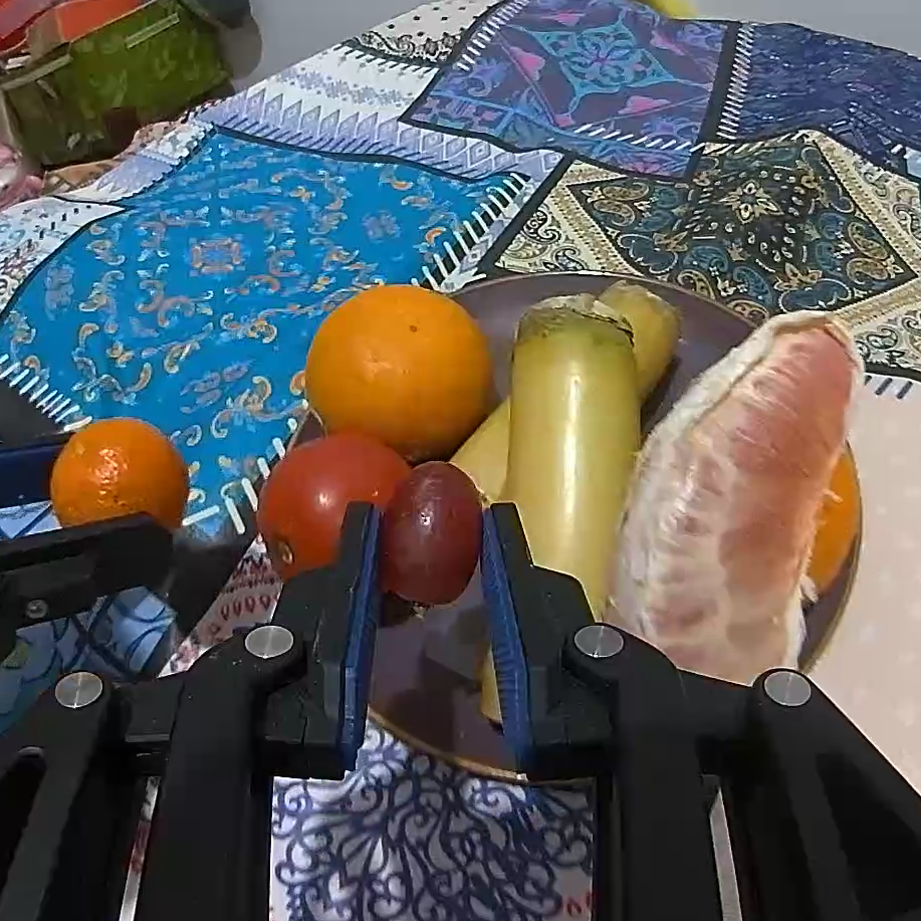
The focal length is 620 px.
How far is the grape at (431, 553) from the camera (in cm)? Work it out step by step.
Real size: about 2.9 cm
Opposite edges: (428, 607), (437, 462)
Size in the image = sqrt((437 - 428)^2 + (607 - 462)^2) = 145 px
Distance from the camera = focal length * real size / size in the image = 620 * 2.9 / 145 = 12.4 cm
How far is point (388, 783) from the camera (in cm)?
14.8
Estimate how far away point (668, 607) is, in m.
0.111
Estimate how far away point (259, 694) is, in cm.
6.8
